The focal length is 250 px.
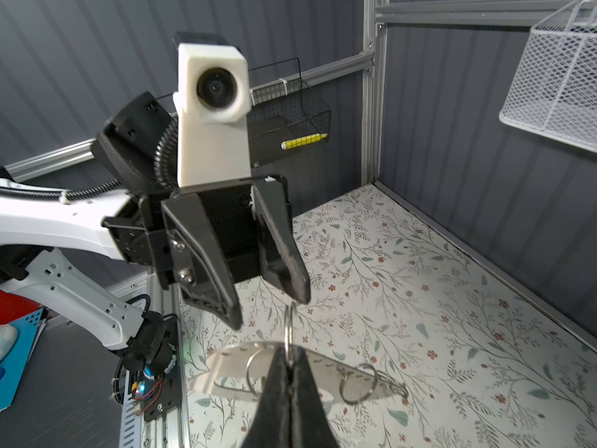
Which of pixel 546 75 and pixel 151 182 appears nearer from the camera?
pixel 151 182

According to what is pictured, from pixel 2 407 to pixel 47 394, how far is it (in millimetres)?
92

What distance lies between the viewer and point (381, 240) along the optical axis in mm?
712

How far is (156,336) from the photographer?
1.632 feet

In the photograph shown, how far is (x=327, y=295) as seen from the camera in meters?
0.617

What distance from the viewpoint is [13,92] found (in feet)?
1.504

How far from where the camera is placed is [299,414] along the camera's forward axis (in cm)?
6.4

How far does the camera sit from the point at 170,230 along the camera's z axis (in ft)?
0.471

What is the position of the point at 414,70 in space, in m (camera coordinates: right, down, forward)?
(0.285, -0.354, 0.621)

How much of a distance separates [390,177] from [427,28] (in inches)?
16.14

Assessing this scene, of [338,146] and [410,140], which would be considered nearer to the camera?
[410,140]

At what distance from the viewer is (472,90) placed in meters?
0.517

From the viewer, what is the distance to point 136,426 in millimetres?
482

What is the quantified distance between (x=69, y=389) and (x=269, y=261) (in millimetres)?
701

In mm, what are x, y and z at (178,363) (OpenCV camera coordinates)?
(-267, 288, 554)

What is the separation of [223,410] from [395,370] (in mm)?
335

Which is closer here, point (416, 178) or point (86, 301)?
point (86, 301)

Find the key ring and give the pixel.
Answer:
[228, 368]
